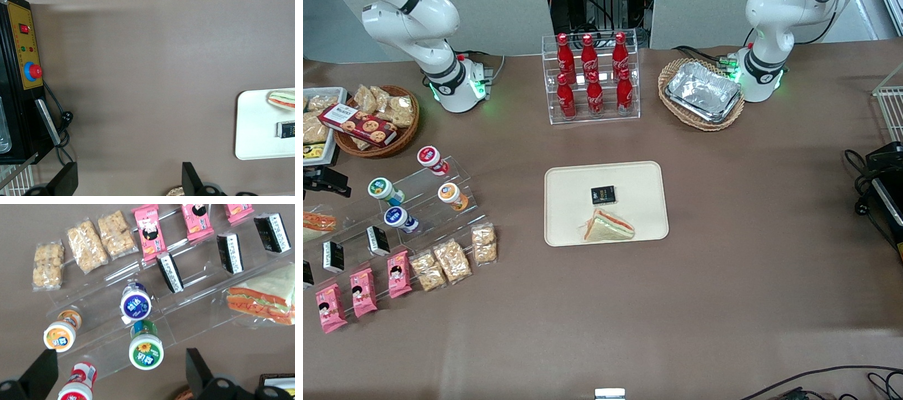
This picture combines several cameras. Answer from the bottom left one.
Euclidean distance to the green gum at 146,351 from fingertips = 0.201 m
